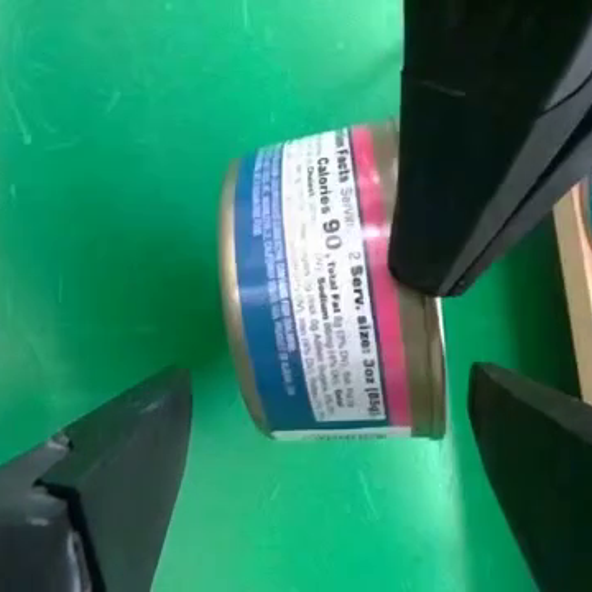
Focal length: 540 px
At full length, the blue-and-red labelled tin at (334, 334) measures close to 7.2 cm.
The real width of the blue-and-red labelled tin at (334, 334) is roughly 3.7 cm.
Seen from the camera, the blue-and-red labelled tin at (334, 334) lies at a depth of 11.4 cm.
